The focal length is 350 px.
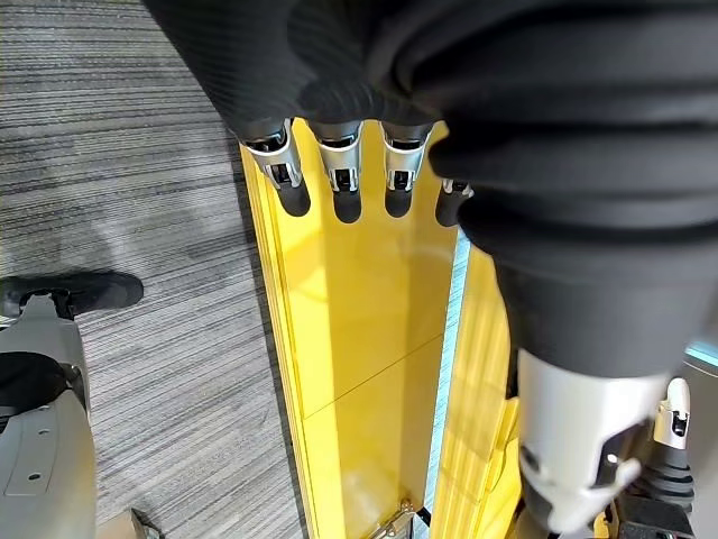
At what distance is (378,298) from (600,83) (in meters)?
0.64

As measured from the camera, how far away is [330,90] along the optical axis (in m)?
0.08

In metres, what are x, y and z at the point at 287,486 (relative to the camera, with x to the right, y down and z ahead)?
(-0.225, 0.562, 1.006)

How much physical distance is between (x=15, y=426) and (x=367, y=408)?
614 millimetres

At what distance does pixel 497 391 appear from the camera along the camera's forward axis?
246 millimetres

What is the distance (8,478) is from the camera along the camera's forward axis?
0.662 ft

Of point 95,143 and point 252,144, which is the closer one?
point 252,144

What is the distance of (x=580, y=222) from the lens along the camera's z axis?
0.173ft

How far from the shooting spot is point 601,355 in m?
0.06

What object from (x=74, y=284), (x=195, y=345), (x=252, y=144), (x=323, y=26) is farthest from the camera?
(x=195, y=345)

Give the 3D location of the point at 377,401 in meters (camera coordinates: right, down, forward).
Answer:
(0.024, 0.253, 0.794)

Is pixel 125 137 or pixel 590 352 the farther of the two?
pixel 125 137

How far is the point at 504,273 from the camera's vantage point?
6.9cm

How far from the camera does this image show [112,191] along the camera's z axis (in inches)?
20.39

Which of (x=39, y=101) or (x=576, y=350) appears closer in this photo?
(x=576, y=350)

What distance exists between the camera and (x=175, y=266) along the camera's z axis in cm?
60.5

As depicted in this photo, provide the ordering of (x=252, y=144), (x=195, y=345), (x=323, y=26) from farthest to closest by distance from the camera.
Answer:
(x=195, y=345)
(x=252, y=144)
(x=323, y=26)

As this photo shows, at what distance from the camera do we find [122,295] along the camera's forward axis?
56.2 centimetres

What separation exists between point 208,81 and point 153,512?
947 mm

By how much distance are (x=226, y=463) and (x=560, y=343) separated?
36.80 inches

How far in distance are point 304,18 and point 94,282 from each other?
2.047ft

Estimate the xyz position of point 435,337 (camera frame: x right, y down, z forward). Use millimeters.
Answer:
(168, 116, 854)

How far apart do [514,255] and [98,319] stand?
68.1 cm
